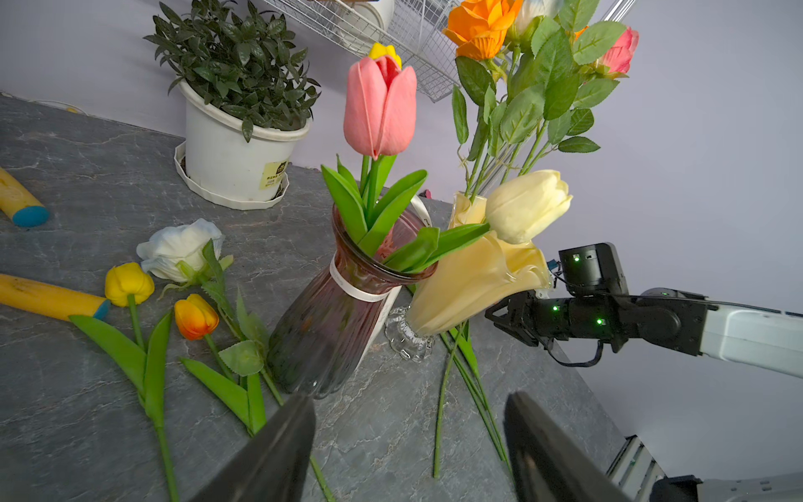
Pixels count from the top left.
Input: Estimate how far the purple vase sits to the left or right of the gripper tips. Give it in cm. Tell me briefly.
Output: 8.2 centimetres left or so.
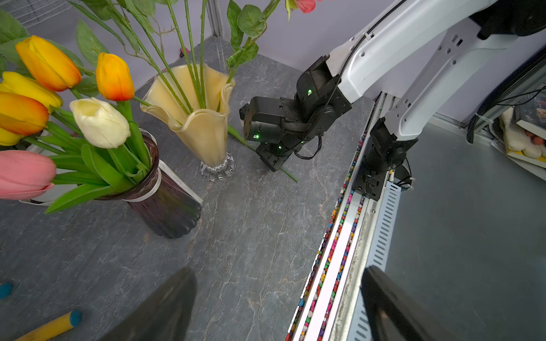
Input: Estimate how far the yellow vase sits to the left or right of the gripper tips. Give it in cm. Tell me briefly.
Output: 12.0 centimetres left or so.
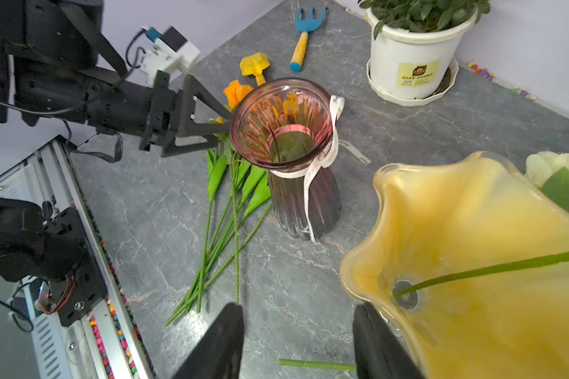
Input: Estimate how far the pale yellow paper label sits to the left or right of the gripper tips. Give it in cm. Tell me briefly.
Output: 19.3 centimetres right or so.
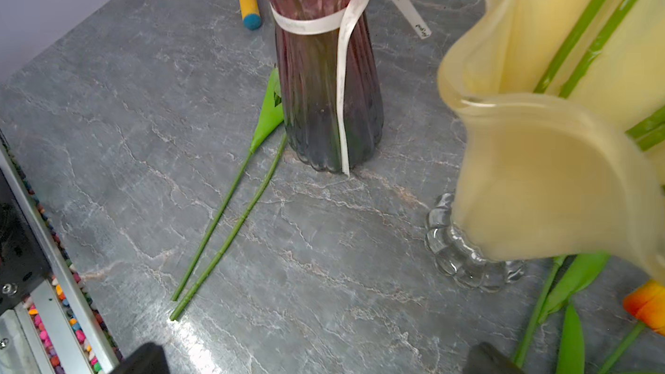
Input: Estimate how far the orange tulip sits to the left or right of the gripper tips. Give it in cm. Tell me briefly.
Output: 25.2 centimetres right or so.
